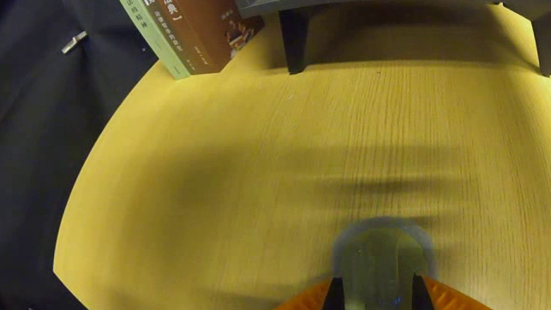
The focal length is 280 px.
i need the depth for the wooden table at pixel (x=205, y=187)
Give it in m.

The depth is 0.287 m.

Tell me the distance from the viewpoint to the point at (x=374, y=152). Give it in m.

Somewhere near 0.236 m.

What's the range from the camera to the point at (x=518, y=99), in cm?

It's roughly 20.7 cm from the lens.

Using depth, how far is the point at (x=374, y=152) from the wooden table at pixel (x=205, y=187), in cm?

The distance is about 17.4 cm.

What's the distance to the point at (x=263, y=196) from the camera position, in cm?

25.2 cm from the camera.

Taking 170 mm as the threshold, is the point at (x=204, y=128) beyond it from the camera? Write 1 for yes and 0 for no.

1

